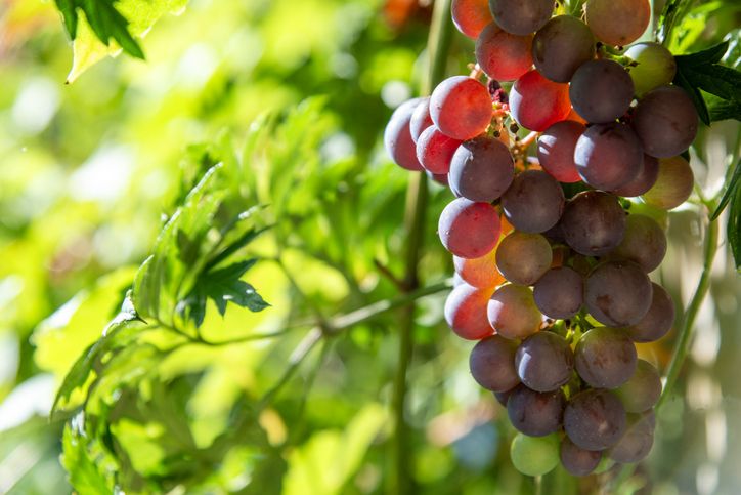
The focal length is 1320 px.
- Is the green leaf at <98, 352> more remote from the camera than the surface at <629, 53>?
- yes
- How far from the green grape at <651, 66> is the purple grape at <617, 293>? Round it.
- 6 cm
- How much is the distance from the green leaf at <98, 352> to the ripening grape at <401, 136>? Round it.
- 11 cm
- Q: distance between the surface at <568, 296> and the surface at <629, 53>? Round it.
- 6 cm
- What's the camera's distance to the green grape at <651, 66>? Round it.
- 34 cm
